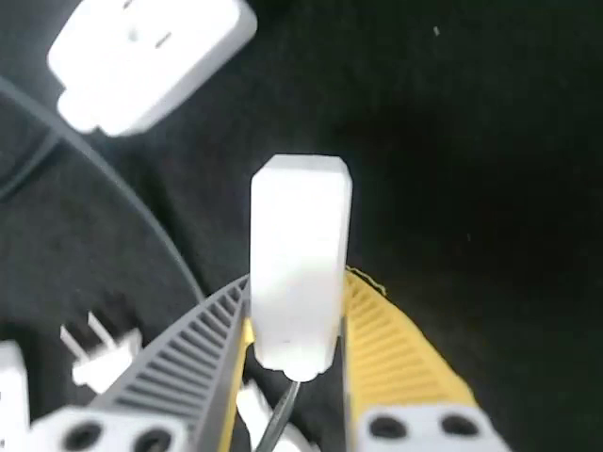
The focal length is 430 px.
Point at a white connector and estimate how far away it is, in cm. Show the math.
Pixel: (299, 227)
Opposite edges: (250, 267), (344, 269)
Size in pixels = √((344 - 250)² + (269 - 267)²) = 94 px
Real size ≈ 2.2 cm
Distance = focal length × real size / size in pixels = 430 × 2.2 / 94 = 10.1 cm
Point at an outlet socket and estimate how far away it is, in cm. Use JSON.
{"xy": [151, 52], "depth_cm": 10.8}
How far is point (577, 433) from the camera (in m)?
0.143
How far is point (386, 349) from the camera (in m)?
0.097
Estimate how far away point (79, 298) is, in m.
0.155
